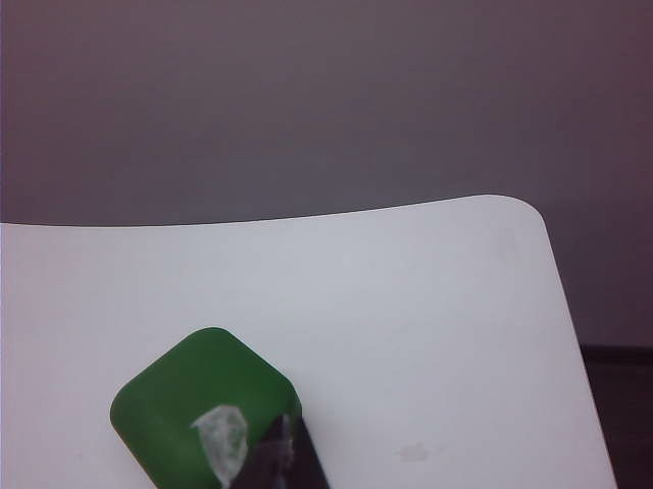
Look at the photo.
Is pixel [591, 346] or is the foam mahjong at [189, 402] the farther one from the camera?
1: pixel [591, 346]
2: the foam mahjong at [189, 402]
1: pixel [591, 346]
Can you tell how far pixel [13, 453] is from the camera?
1: 13.0 inches
2: 21.7 inches
1: 13.0 inches
What depth would a depth sensor at the camera report for pixel [565, 22]?
1: 23.4 inches
2: 35.7 inches
1: 23.4 inches
What's the distance between the foam mahjong at [189, 402] and pixel [441, 248]?
1: 9.9 inches
2: 16.6 inches
1: 9.9 inches
How much distance lies between pixel [134, 304] and pixel [13, 453], point to point?
1: 10.9 inches
2: 5.8 inches
3: 3.1 inches
4: 1.6 inches
2: 5.8 inches
Of pixel [24, 468] and pixel [505, 111], is the latter farther from the camera?
1: No
2: Yes
2: Yes
Along the viewing direction, how far away is pixel [441, 248]?
1: 16.5 inches
2: 10.9 inches
1: 16.5 inches
